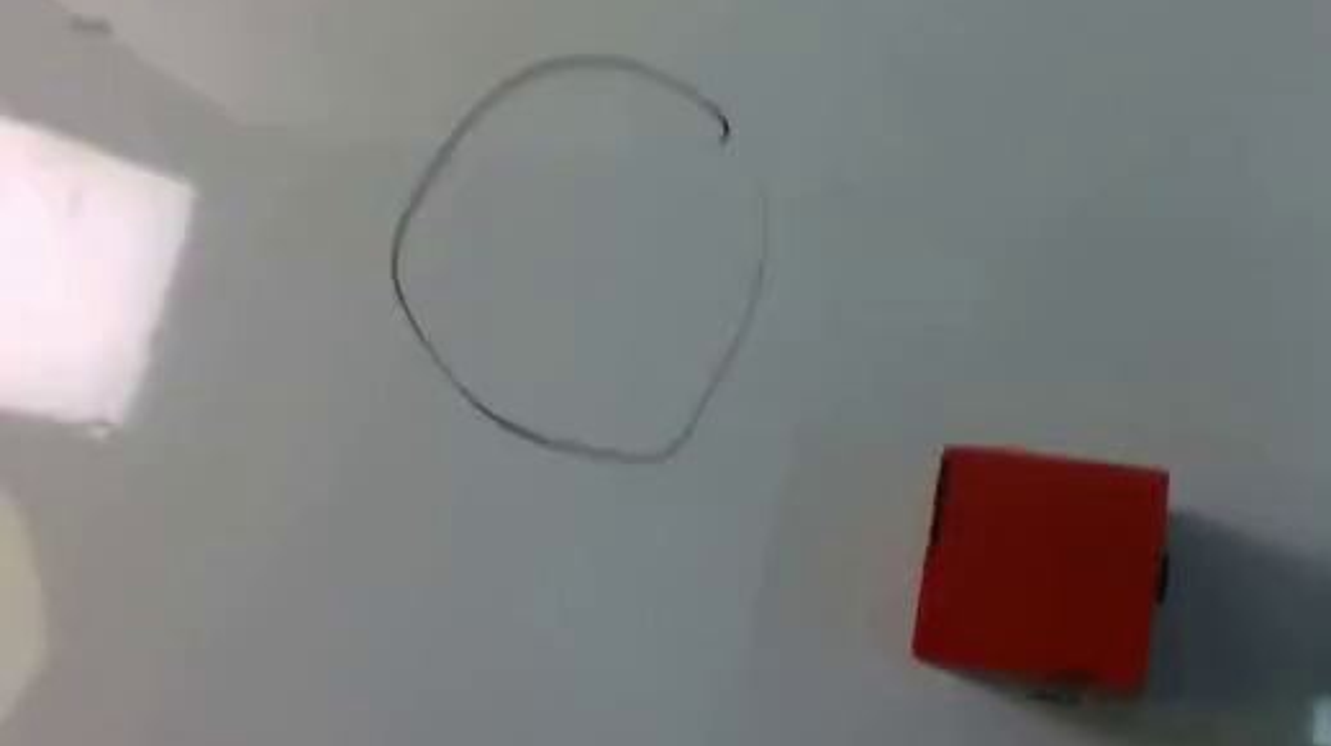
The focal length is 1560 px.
Is the hand-drawn black circle's pixel column index in the image higher than the red cube at x=1045, y=542's?
A: yes
B: no
B: no

Sweeping a ruler's edge top-to-bottom across the picture, which object does it meet first, the hand-drawn black circle or the red cube at x=1045, y=542?
A: the red cube
B: the hand-drawn black circle
B: the hand-drawn black circle

To move the red cube at x=1045, y=542 away from the middle of the image, do I slide it right or left?
A: left
B: right
B: right

